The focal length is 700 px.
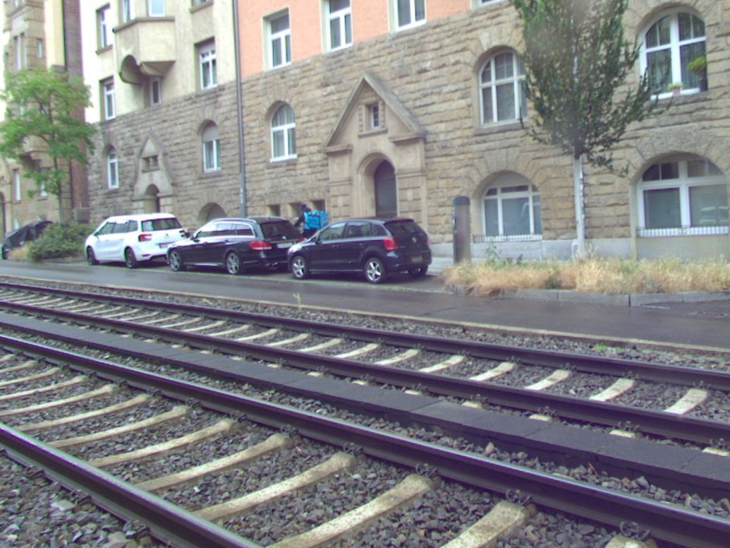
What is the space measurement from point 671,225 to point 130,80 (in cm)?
2405

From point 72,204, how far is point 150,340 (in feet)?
104

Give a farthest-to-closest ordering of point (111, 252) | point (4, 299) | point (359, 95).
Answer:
1. point (111, 252)
2. point (359, 95)
3. point (4, 299)

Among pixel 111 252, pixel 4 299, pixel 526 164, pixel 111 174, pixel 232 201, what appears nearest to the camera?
pixel 4 299

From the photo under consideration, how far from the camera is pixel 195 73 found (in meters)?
28.5

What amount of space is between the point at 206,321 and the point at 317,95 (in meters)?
13.6

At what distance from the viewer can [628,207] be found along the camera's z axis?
15891mm

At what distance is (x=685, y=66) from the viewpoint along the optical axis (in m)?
15.4

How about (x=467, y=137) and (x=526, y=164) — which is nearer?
(x=526, y=164)

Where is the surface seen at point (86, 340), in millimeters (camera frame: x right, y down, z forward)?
(-3485, 794, 9242)

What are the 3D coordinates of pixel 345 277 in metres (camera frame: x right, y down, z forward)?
(-0.44, 0.08, 17.41)

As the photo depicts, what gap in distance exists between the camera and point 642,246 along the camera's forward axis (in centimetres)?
1598

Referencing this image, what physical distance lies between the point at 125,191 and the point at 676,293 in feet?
89.3

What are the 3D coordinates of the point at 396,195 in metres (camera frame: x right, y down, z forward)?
(0.98, -2.31, 21.09)

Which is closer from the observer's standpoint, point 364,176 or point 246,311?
point 246,311

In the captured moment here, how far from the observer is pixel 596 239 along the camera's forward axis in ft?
54.1

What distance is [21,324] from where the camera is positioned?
1087 centimetres

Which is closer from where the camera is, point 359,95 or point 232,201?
point 359,95

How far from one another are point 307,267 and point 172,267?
19.1 ft

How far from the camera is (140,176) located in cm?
3153

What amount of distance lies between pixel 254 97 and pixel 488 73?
1014cm

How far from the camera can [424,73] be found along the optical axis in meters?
19.9

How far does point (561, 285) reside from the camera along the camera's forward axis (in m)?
12.2
